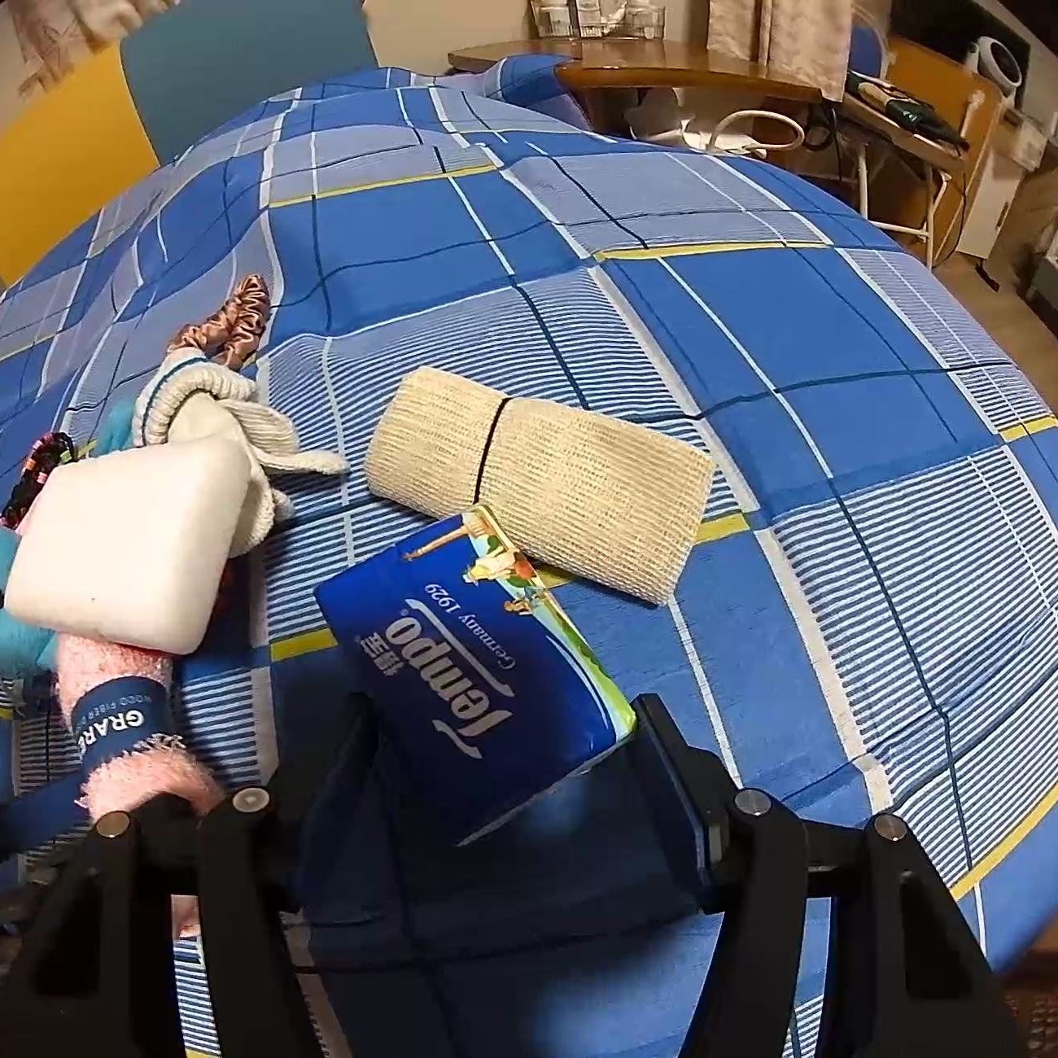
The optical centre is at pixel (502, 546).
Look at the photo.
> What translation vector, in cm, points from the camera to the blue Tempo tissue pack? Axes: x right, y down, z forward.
(-0.1, 2.8, 10.5)
